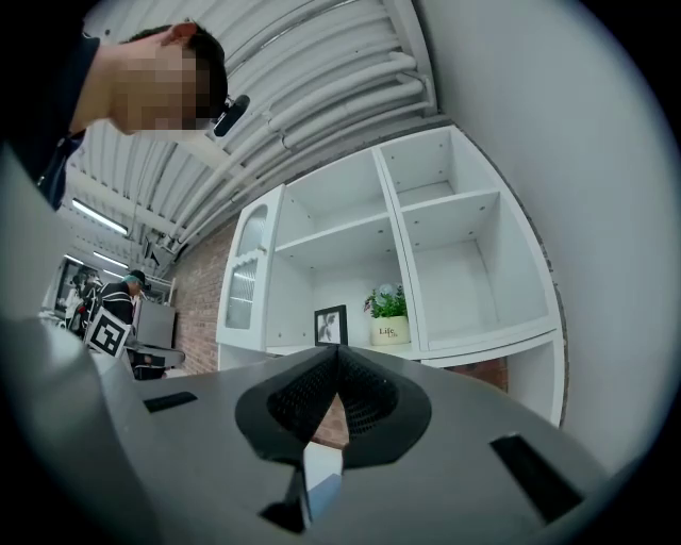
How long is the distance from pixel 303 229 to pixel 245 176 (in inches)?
39.93

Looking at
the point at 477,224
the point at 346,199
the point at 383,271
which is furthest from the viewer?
the point at 346,199

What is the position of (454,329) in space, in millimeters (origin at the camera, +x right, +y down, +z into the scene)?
(363, 191, 430)

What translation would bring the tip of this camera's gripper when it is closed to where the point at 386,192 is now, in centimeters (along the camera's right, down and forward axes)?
(13.4, -26.5, 30.1)

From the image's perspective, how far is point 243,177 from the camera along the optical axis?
117.8 cm

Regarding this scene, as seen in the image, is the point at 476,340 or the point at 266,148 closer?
the point at 476,340

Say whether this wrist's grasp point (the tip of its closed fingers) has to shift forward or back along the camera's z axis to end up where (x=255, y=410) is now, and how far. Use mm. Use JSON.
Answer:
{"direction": "back", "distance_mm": 66}

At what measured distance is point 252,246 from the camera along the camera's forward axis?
0.583 meters

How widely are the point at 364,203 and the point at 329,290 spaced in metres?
0.434

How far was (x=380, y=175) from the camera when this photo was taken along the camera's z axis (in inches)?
17.33

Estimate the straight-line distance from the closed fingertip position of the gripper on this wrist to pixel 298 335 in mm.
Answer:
508

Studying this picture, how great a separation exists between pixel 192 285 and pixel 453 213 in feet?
8.524

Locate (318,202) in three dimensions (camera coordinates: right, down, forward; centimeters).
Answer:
(-10.5, -32.0, 73.7)

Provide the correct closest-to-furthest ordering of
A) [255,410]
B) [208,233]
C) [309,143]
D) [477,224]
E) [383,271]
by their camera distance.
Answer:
[255,410]
[477,224]
[383,271]
[309,143]
[208,233]

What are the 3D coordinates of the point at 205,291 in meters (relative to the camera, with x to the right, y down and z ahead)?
(-1.398, 0.228, 1.378)

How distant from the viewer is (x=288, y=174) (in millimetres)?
1252

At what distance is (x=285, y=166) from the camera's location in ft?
3.830

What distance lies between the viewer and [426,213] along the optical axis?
36.6cm

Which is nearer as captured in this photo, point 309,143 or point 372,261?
point 372,261

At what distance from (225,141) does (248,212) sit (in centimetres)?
124.1

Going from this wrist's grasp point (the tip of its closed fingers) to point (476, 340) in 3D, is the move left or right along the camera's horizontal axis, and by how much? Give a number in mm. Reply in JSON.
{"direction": "right", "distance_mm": 248}

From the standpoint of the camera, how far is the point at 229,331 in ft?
1.606

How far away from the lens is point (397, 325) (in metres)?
0.424

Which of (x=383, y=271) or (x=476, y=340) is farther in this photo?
(x=383, y=271)

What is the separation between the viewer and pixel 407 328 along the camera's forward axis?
1.375 feet

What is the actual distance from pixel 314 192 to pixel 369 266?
0.412 metres

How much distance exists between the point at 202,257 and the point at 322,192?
2.009m
